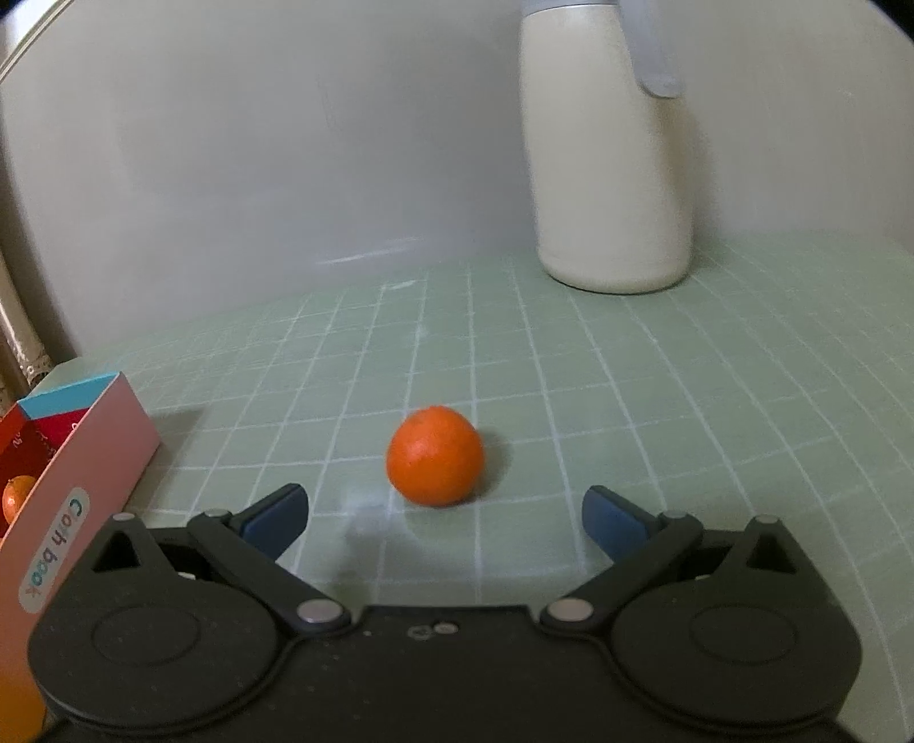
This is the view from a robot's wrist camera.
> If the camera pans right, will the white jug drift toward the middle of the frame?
Yes
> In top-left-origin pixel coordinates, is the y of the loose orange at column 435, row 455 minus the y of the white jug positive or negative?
Positive
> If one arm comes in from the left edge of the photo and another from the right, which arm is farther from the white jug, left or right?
Left
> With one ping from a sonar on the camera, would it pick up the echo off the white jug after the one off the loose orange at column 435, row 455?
Yes
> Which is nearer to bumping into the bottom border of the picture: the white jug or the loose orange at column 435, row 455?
The loose orange
